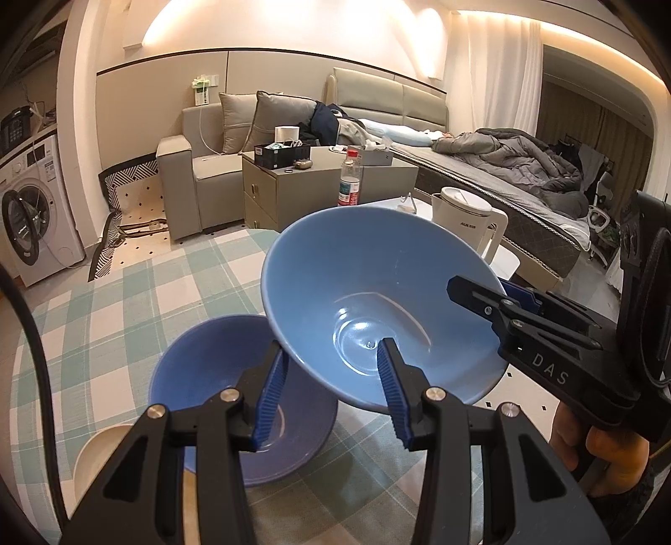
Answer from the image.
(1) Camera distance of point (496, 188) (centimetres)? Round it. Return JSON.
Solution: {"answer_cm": 121}
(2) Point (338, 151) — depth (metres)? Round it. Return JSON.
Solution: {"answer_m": 1.12}
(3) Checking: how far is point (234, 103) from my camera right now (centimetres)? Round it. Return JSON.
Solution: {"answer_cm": 133}
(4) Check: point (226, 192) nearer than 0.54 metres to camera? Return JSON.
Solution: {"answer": false}
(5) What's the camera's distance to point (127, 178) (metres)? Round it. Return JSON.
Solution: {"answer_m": 1.36}
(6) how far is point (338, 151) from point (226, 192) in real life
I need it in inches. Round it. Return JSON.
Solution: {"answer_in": 25}
